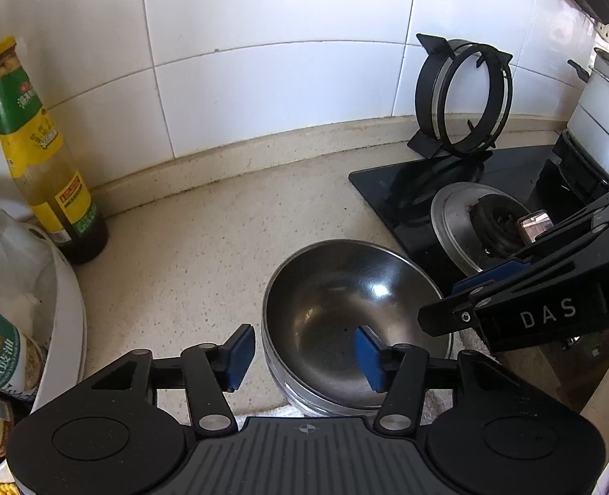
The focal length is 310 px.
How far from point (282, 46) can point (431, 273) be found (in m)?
0.299

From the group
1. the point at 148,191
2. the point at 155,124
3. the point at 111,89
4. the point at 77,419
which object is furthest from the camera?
the point at 148,191

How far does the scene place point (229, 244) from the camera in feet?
1.037

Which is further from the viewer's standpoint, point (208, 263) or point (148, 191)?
point (148, 191)

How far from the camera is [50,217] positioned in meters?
0.228

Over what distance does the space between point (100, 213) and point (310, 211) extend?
10.49 inches

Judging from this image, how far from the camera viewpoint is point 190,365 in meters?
0.086

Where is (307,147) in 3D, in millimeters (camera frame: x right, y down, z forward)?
(5, -137, 407)

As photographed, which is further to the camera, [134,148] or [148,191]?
[148,191]

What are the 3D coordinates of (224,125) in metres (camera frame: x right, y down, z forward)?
(-0.097, -0.149, 0.345)

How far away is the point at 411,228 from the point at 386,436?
304 millimetres

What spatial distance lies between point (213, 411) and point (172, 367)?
0.032 metres

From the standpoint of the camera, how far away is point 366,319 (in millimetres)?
172

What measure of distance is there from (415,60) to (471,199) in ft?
0.719

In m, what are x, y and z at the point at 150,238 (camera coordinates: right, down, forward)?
(-0.175, -0.012, 0.319)

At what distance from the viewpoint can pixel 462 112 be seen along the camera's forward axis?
1.576ft

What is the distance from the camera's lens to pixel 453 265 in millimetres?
301

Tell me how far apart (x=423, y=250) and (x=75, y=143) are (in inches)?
16.14

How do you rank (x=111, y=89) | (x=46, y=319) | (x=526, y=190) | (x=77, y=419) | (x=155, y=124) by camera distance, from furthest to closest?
(x=526, y=190) → (x=155, y=124) → (x=111, y=89) → (x=46, y=319) → (x=77, y=419)

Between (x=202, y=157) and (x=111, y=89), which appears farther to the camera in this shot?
(x=202, y=157)

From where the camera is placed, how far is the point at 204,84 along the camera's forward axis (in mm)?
294

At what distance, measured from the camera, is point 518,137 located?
21.78 inches

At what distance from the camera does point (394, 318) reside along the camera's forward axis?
173 millimetres
